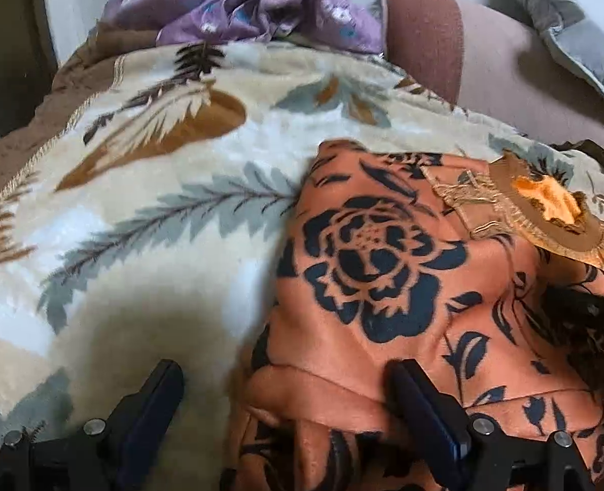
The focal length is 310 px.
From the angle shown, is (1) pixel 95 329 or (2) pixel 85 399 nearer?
(2) pixel 85 399

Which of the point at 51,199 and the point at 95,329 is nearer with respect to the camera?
the point at 95,329

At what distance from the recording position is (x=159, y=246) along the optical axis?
15.9cm

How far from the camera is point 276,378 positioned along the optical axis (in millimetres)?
98

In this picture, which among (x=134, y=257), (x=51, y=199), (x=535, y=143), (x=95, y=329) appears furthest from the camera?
(x=535, y=143)

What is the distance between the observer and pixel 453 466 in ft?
0.179

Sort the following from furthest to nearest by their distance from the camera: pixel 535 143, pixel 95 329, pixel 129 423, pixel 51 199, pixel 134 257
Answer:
pixel 535 143
pixel 51 199
pixel 134 257
pixel 95 329
pixel 129 423

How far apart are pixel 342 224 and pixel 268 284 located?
0.045m

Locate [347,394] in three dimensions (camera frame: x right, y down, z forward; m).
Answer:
(0.016, 0.049, 0.094)

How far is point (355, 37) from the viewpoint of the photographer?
342mm

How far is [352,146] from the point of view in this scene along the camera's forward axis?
20.1 centimetres

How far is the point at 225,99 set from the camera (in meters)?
0.246

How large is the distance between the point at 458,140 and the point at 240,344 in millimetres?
302

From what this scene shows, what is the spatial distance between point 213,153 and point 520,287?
212 mm

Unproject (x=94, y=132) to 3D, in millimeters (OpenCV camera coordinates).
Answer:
(-212, -126, 257)

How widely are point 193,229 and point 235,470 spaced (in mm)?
127

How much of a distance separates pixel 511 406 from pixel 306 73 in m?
0.363

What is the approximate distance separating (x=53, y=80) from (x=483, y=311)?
1.963 feet

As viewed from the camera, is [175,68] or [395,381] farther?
[175,68]

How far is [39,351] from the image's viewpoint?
109 millimetres

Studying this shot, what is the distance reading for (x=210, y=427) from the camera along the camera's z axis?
9.8 cm

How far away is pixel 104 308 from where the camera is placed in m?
0.131

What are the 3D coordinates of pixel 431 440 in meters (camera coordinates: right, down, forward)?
(0.036, 0.051, 0.067)
